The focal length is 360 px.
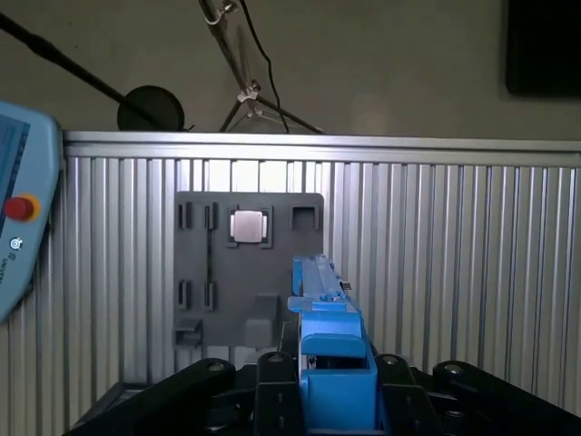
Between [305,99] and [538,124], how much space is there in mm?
862

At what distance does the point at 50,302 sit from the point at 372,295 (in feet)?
1.492

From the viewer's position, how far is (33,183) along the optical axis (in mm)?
463

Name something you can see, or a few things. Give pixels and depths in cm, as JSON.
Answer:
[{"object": "small square CPU chip", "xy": [247, 226], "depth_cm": 48.2}, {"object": "light blue pendant", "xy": [18, 219], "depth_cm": 46.3}]

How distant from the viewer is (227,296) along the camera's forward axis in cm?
49.6

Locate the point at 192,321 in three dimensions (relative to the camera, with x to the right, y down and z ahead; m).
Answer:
(-0.132, 0.133, 0.488)

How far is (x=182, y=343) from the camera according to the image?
47.2cm

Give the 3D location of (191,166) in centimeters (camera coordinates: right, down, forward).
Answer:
(-13.8, -7.9, 50.1)

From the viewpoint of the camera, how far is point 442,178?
50.6 centimetres

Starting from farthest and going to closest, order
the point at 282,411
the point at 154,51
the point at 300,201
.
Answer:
1. the point at 154,51
2. the point at 300,201
3. the point at 282,411

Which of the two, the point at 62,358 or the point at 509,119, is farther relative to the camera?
the point at 509,119

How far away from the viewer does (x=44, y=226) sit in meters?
0.477

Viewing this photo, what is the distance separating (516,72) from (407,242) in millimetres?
1136

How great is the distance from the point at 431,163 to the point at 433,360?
10.98 inches

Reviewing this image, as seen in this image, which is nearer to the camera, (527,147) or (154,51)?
(527,147)

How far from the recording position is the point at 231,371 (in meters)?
0.110

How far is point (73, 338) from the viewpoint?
50.1cm

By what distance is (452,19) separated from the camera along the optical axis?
1.310 meters
